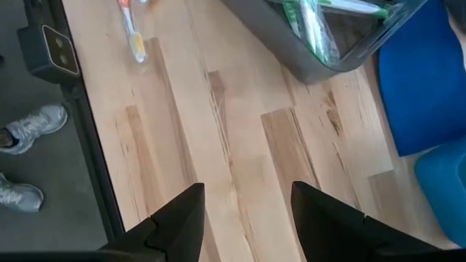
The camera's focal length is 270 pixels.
Operator: Which way to the teal bin at (452,167) from the tool tip, left or right?
Robot: right
Operator: Which way to the grey bin at (361,32) from the tool tip, left or right?
Robot: right
Operator: Which way to the toothbrush at (135,40) from the tool tip, left or right?
Robot: left
Operator: how far up or down should you move the gripper, in its own frame, to line up on the grey bin at (361,32), in centimetres? Leave out the unit. Count up as positive.
Robot: +6.7
Operator: Looking at the wrist camera feed, what's the up/down separation between the toothbrush at (135,40) and the gripper's pointing line, in centimetres? Leave out the unit. Use signs: + is up.
Robot: +5.9
Operator: How far must the jaws travel forward to reach the level of the toothbrush at (135,40), in centimetres? Leave out the unit.
Robot: 22.2
Operator: How far in the gripper's pointing direction does the grey bin at (361,32) lie beyond the fingertips, in centimetres? Leave out the unit.
Robot: 23.9
